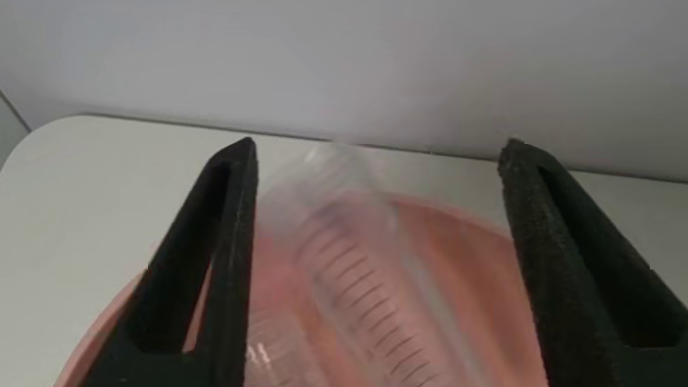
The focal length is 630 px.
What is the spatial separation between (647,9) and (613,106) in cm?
4.7

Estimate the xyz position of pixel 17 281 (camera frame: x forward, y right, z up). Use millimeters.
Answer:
(247, -129, -35)

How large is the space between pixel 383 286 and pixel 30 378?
5.42 inches

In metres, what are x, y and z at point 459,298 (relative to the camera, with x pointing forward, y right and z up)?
(0.191, 0.034, -0.031)

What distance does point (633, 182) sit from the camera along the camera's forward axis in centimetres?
25.7

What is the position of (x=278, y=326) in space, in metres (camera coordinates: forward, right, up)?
(0.197, -0.020, -0.041)

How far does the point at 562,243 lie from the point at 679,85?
0.151 meters

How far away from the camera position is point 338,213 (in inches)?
7.07

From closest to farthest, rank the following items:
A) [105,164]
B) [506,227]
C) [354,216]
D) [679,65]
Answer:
[354,216], [679,65], [506,227], [105,164]

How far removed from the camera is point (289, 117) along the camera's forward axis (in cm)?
26.7

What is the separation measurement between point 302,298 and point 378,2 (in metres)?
0.097

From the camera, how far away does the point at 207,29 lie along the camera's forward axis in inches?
8.96

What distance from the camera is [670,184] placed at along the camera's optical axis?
25.6 centimetres

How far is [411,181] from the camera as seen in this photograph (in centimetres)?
26.1

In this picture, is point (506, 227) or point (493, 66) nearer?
point (493, 66)

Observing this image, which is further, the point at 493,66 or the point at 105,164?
the point at 105,164

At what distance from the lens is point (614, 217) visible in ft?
0.819

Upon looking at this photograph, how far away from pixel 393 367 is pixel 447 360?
0.058 ft

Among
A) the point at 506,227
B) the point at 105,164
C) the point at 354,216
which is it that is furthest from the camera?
the point at 105,164

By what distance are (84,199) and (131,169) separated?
23 millimetres

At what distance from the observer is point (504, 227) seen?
9.74 inches

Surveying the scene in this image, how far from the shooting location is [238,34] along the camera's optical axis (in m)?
0.227

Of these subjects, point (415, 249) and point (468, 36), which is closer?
point (415, 249)
